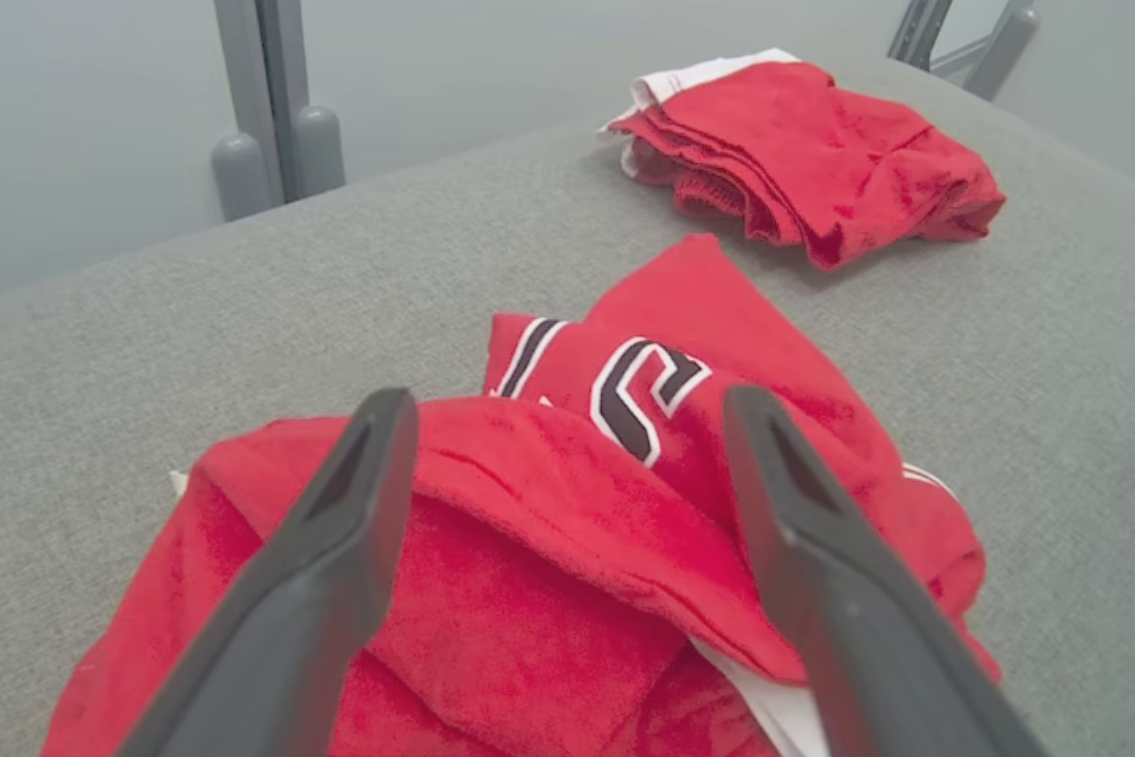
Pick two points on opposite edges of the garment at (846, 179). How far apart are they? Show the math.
Actual span ≈ 19.3 cm
Edges: (633, 87), (978, 236)
Span in the image = sqrt((978 - 633)^2 + (236 - 87)^2) = 376 px
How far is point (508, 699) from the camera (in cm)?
16.5
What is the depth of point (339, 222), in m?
0.36
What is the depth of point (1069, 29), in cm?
103.2
